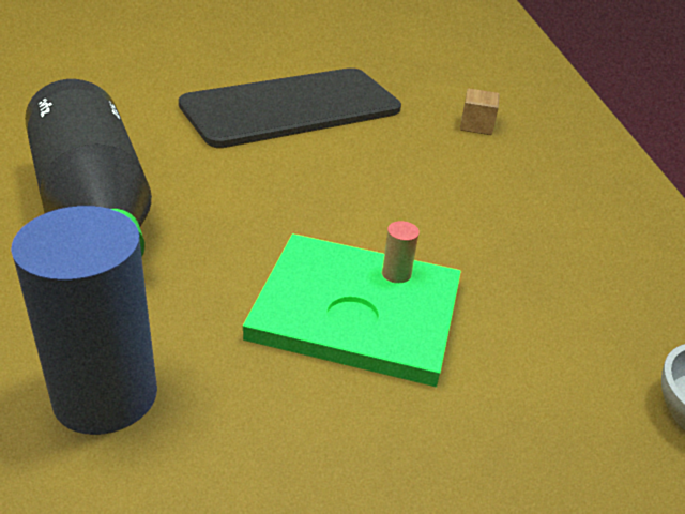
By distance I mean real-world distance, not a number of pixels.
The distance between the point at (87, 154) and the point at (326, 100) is 21.9 centimetres.
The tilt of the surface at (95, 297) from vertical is 0°.
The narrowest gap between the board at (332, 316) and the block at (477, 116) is 17.7 centimetres.
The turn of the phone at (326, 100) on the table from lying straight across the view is 29°.
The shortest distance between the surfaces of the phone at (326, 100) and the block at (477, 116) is 4.6 centimetres.
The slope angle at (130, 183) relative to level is 52°.
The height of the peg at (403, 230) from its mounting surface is 2.8 centimetres.
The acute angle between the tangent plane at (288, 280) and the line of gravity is 90°.
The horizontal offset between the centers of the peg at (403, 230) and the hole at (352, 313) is 4.0 centimetres.
